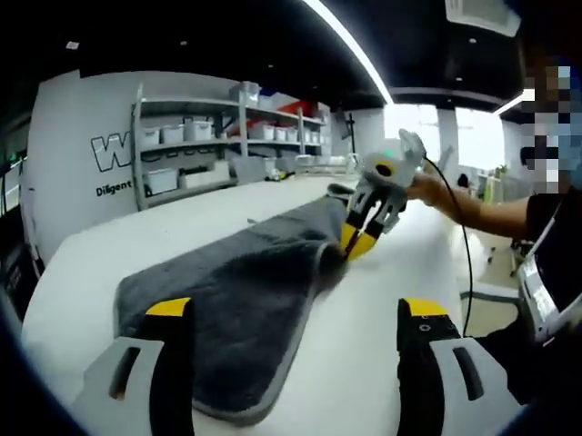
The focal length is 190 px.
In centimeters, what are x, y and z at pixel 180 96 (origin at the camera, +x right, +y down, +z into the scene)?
(-175.4, -184.5, 213.3)

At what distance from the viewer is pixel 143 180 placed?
1788 millimetres

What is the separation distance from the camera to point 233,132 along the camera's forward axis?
3025 mm

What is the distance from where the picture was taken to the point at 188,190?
2.106 metres

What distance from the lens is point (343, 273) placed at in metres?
0.246

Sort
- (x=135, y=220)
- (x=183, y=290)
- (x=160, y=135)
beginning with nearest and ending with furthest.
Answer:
1. (x=183, y=290)
2. (x=135, y=220)
3. (x=160, y=135)

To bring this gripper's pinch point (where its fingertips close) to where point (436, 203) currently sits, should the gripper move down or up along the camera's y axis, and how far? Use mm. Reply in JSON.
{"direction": "up", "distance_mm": 78}

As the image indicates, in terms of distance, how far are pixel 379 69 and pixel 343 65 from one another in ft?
3.287

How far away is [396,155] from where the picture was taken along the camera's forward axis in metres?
0.216

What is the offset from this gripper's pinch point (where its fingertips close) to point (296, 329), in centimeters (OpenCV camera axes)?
(0.3, 4.9, 2.7)

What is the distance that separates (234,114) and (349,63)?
2.602 meters

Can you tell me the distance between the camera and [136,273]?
9.10 inches

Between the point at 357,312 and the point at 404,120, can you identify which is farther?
the point at 404,120

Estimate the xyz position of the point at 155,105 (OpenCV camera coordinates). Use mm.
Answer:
(-1672, -1331, 1551)

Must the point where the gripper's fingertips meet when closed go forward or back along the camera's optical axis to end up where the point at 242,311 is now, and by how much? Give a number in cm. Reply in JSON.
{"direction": "forward", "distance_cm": 4.9}

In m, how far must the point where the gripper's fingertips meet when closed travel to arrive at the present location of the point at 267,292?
0.084

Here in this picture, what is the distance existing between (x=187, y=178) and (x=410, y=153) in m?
2.480

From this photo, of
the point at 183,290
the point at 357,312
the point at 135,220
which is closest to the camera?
the point at 357,312

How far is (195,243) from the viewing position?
367 millimetres

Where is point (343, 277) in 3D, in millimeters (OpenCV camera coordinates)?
(63, 79, 238)

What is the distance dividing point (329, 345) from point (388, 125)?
21.022 ft

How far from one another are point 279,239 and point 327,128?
5.515 metres

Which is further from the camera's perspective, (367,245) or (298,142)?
(298,142)

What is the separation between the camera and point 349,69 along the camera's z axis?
322.2cm

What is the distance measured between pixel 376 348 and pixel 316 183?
1.093 metres

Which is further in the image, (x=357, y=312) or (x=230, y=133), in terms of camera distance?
(x=230, y=133)

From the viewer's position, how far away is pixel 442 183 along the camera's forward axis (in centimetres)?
28.9
